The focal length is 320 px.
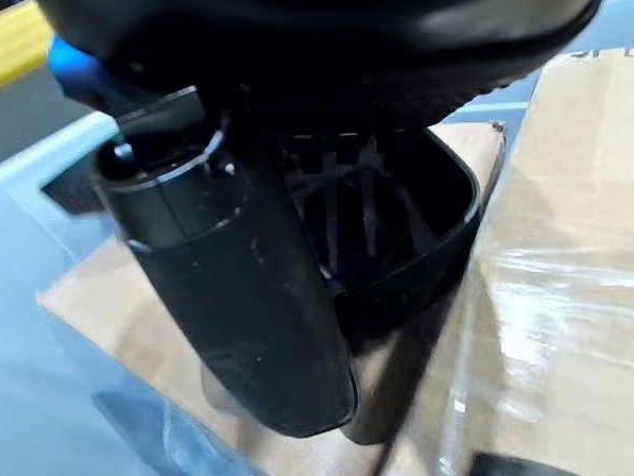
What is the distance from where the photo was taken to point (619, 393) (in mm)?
68

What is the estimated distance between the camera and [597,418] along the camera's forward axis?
6.7 cm

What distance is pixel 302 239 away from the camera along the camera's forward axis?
0.063m

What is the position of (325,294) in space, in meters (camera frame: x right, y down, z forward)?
(0.002, 0.012, 0.068)

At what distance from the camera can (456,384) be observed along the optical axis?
79 millimetres

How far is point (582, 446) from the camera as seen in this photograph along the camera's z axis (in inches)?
2.56

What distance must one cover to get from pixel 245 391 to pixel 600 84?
16.8 centimetres

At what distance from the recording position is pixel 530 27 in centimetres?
5.1

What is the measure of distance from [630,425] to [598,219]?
5.5 cm

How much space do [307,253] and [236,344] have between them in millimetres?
23

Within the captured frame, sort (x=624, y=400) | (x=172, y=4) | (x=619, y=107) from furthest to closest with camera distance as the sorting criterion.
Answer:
1. (x=619, y=107)
2. (x=624, y=400)
3. (x=172, y=4)

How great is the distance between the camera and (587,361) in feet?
0.241

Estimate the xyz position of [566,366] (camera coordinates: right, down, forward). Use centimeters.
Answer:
(5.9, 3.0, 7.4)

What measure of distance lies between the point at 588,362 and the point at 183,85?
0.337 feet

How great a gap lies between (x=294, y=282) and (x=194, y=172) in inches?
1.02

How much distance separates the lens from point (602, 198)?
9.7 centimetres

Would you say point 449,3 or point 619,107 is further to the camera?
point 619,107

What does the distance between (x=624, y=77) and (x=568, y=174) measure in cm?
6.0

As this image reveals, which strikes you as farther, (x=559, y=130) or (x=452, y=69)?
(x=559, y=130)

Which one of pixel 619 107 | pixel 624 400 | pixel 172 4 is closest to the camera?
pixel 172 4

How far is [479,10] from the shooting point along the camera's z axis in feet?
0.157

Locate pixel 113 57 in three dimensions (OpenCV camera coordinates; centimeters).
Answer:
(-3.2, -2.8, 5.1)

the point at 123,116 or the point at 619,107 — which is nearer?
the point at 123,116
